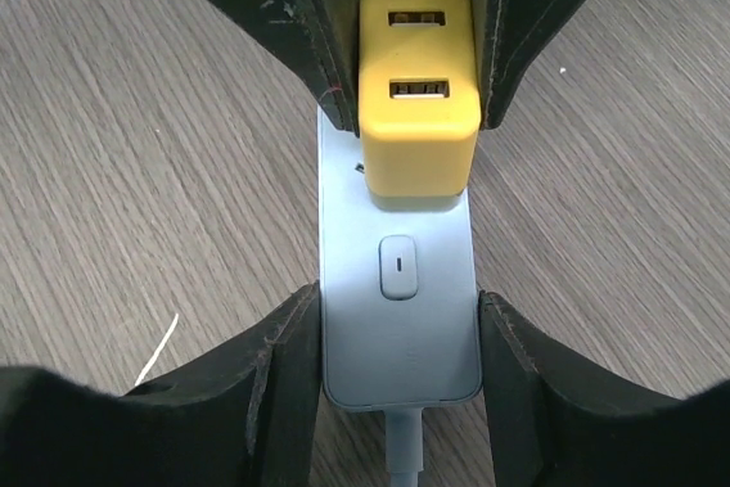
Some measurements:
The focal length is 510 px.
Say whether the yellow plug is less than 20 cm from the pincer tips.
Yes
